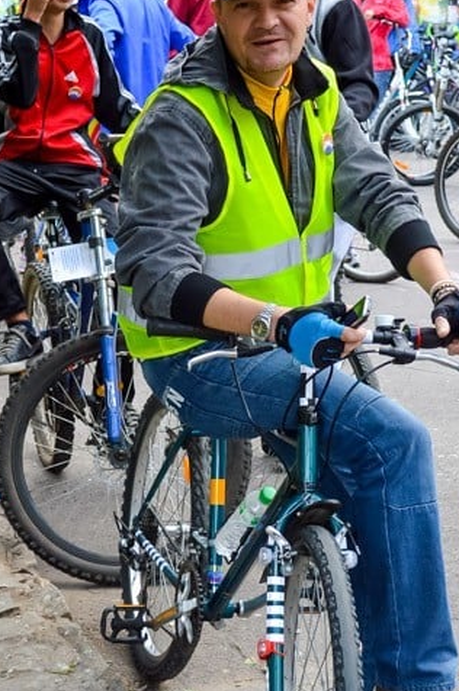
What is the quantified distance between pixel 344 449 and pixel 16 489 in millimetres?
2002

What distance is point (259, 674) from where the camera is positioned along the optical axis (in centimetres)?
454

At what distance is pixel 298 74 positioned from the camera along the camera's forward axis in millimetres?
3647

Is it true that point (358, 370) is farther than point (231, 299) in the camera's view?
Yes

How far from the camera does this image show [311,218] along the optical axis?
367cm

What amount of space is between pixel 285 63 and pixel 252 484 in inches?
51.5

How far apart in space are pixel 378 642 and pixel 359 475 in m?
0.39

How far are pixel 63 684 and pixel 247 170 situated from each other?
149cm

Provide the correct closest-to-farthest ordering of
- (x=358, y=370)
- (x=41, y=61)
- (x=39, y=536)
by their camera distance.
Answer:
(x=358, y=370), (x=39, y=536), (x=41, y=61)

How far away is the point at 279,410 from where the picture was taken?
3.38m

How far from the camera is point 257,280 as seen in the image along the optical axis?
11.7ft

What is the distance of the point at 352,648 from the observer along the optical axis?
2.97 m

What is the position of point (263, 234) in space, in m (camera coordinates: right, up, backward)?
(0.08, 0.26, -3.54)

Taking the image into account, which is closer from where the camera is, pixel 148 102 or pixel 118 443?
pixel 148 102

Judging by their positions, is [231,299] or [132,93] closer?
[231,299]

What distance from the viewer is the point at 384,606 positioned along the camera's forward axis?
3.34m

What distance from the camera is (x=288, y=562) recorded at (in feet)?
10.6

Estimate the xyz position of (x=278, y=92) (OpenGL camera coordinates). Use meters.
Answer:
(0.12, 0.61, -3.61)

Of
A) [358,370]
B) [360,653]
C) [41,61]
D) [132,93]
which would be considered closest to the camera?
[360,653]

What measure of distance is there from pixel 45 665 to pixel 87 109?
2.71 m

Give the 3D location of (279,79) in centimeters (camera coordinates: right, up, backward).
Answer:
(12, 63, -357)

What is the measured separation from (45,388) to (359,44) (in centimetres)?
243

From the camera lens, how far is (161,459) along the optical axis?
417 centimetres
